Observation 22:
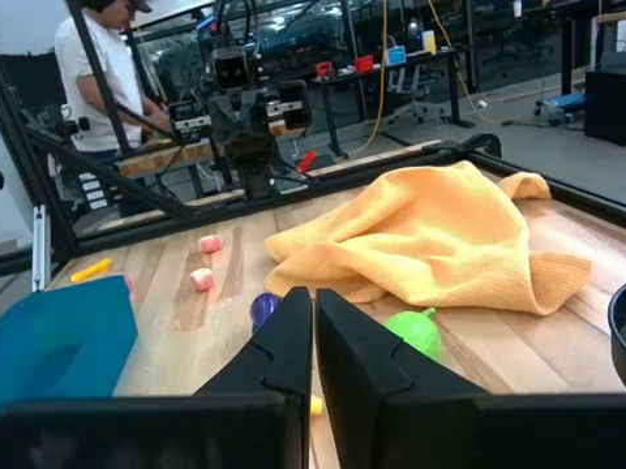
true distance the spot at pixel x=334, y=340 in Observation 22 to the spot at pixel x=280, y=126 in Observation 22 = 55.0cm
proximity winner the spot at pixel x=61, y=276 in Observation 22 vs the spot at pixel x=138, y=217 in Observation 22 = The spot at pixel x=61, y=276 in Observation 22
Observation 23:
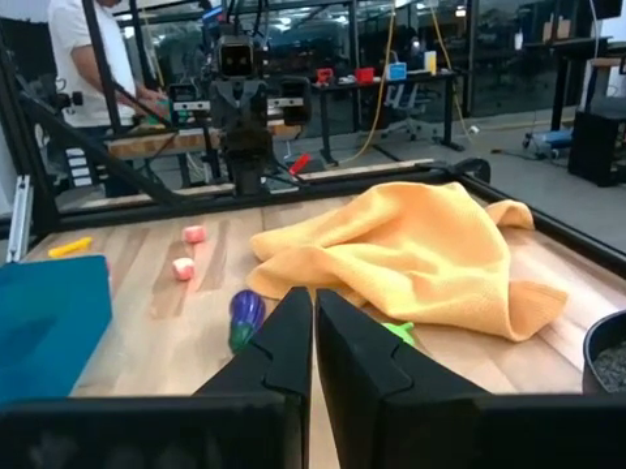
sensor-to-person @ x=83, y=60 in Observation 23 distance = 172.3cm
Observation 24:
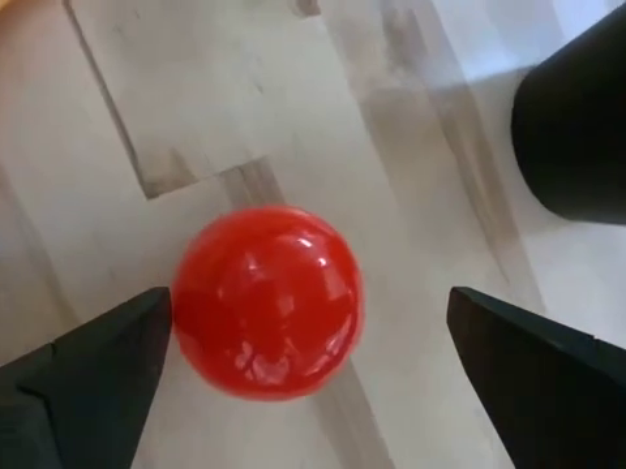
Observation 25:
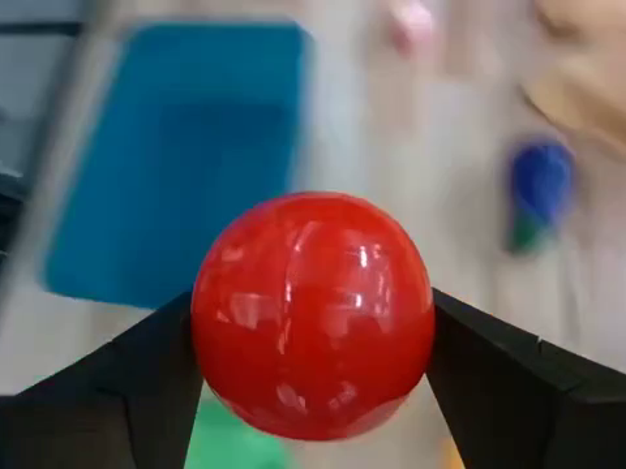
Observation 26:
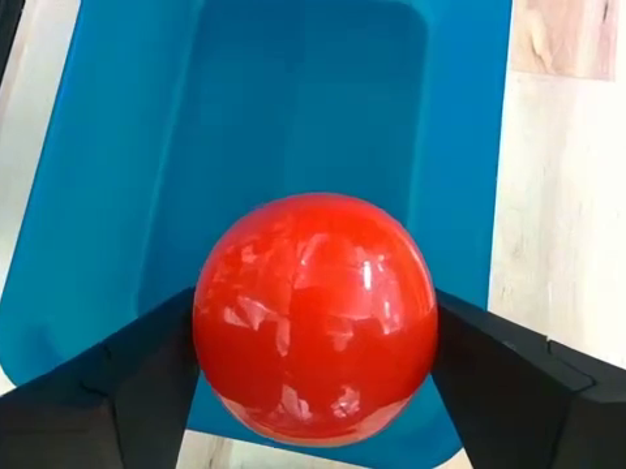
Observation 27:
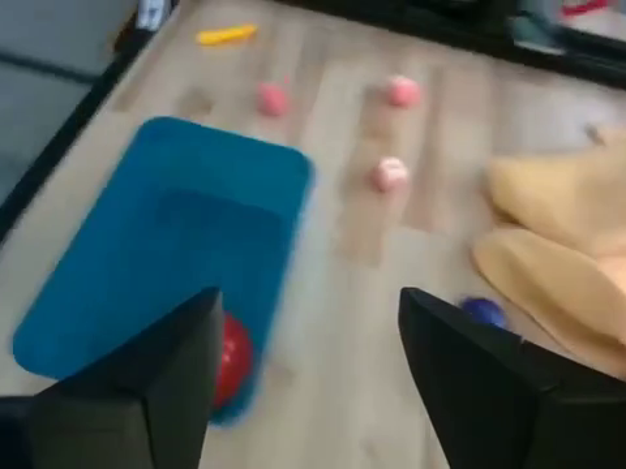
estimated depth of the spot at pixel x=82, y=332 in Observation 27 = 25.3cm
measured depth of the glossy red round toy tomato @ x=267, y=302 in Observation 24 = 10.9cm
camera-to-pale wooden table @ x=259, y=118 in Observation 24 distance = 15.3cm
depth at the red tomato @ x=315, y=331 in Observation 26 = 8.0cm
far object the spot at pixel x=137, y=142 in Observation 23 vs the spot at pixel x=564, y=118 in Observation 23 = The spot at pixel x=564, y=118 in Observation 23
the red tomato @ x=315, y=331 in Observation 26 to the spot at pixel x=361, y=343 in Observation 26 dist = 0.9cm
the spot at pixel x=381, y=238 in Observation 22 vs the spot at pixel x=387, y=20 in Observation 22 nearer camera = The spot at pixel x=381, y=238 in Observation 22
